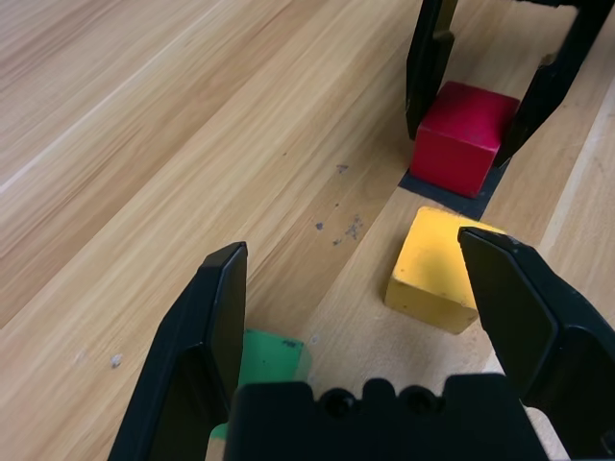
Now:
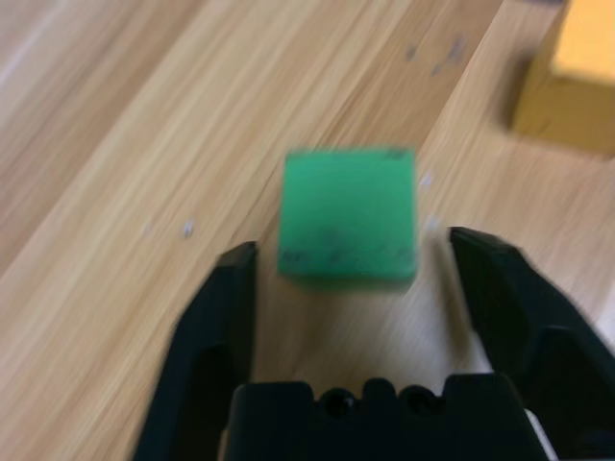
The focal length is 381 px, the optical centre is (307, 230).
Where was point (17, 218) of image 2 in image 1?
out of view
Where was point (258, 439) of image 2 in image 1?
on the gripper
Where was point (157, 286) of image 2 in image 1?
[78, 412]
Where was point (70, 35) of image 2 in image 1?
[53, 173]
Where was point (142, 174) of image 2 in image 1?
[87, 305]
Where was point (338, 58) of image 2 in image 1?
[263, 222]
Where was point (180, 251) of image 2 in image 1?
[105, 380]
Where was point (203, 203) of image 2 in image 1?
[133, 337]
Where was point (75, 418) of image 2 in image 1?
out of view
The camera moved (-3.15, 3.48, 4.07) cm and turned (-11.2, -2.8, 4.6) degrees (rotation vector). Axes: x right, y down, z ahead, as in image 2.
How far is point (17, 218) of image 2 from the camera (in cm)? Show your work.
In image 1: out of view, so can't triangulate
Estimated depth ≈ 17.9 cm
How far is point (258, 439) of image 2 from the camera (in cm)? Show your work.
In image 1: it moves with the camera, so can't triangulate
Estimated depth ≈ 5.6 cm
